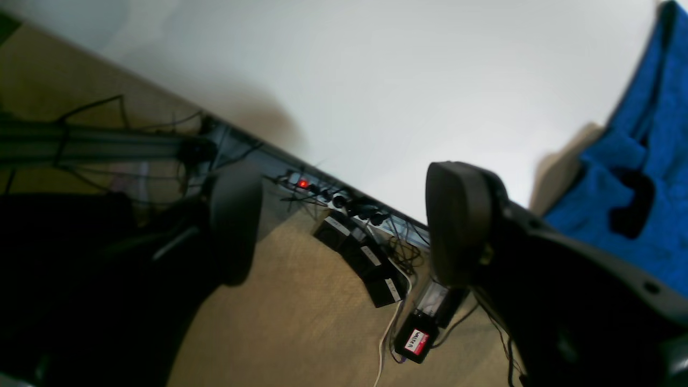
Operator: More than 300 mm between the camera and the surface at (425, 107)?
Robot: no
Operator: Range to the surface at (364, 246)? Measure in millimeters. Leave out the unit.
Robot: 930
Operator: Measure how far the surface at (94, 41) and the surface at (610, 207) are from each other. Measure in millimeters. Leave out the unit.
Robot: 351
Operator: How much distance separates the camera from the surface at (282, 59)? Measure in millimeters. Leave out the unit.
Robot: 188
